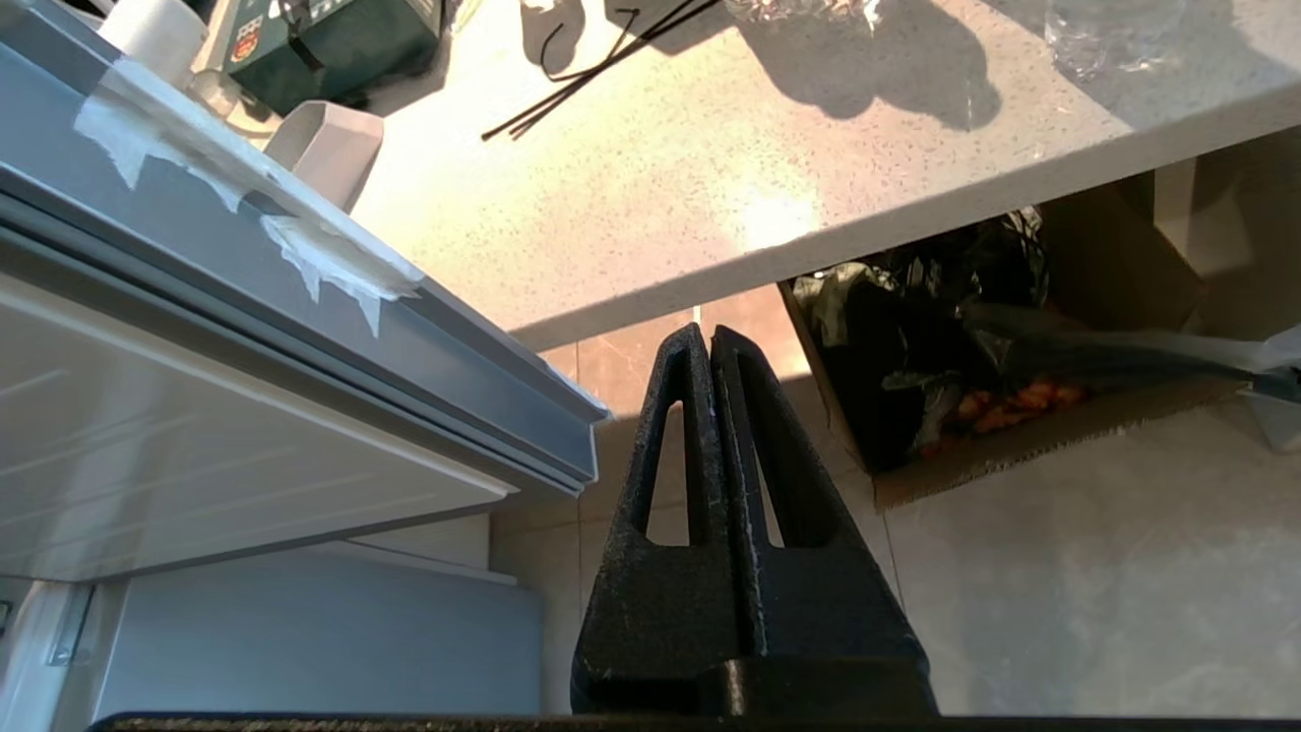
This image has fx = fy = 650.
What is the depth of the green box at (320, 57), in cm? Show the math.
True size ≈ 20.9 cm
Edge pixels: (225, 57), (421, 57)
Size in the image = 421 − 225 = 196 px
Depth = focal length × true size / size in the image = 650 × 20.9 / 196 = 69.3 cm
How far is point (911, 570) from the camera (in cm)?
108.5
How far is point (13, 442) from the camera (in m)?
0.32
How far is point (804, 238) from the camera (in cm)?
41.0
